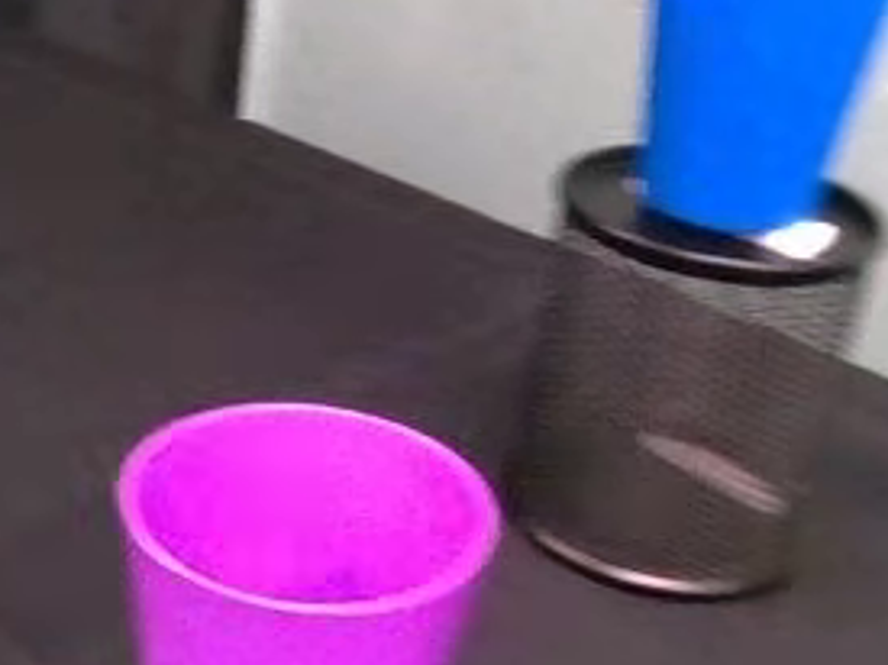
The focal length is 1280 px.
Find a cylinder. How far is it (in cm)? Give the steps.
Position in the image: (689, 369)
Endpoints: (538, 351), (827, 406)
Size in pixels = √((827 − 538)² + (406 − 351)²) = 294 px
Real size ≈ 7.5 cm
Distance from the camera = focal length × real size ÷ size in pixels = 1280 × 7.5 ÷ 294 = 32.7 cm
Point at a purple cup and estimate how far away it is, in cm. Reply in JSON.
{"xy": [308, 540], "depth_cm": 26.1}
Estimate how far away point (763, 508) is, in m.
0.33
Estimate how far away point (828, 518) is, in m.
0.39
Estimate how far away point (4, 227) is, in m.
0.53
